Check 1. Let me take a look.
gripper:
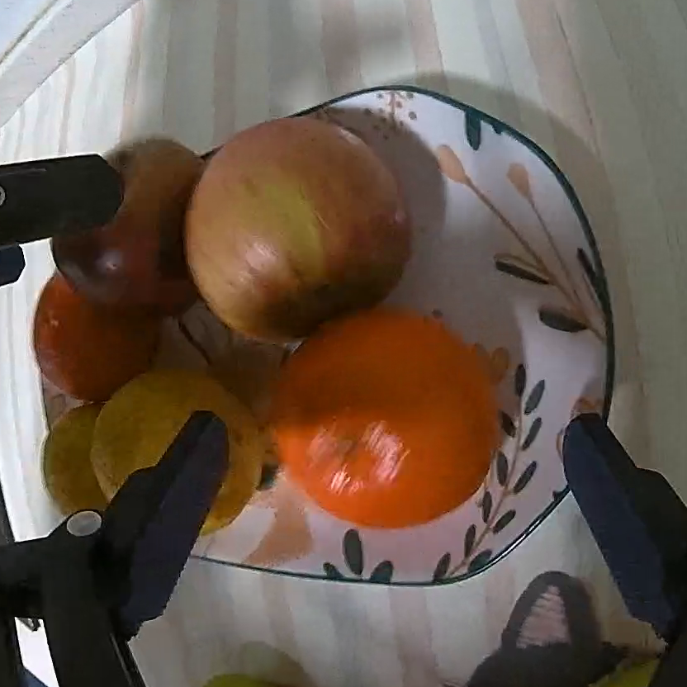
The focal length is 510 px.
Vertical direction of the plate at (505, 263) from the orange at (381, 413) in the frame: up
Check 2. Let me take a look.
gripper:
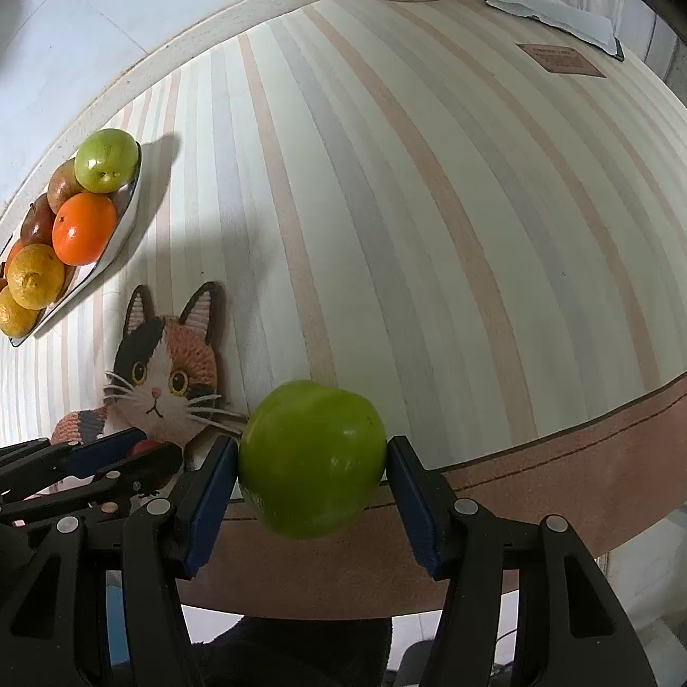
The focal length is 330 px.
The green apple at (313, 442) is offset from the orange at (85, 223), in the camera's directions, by 0.168 metres to the right, 0.127 metres down and 0.086 metres back.
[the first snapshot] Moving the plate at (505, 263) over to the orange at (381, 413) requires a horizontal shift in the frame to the left.
